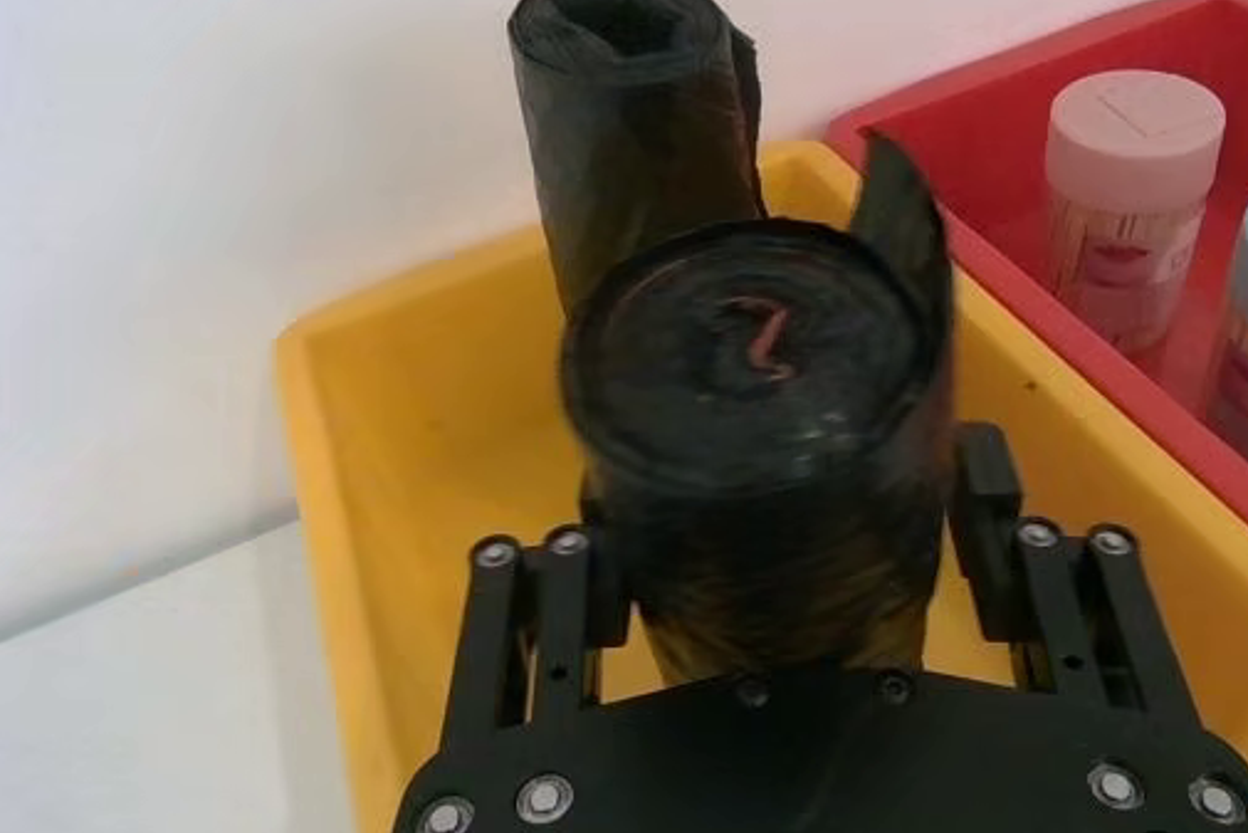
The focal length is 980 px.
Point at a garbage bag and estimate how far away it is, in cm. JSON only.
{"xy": [759, 416], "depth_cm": 10.2}
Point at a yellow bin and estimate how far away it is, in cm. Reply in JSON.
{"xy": [404, 428], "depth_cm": 28.2}
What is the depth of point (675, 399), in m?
0.106
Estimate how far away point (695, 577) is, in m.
0.113
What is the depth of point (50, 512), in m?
0.270
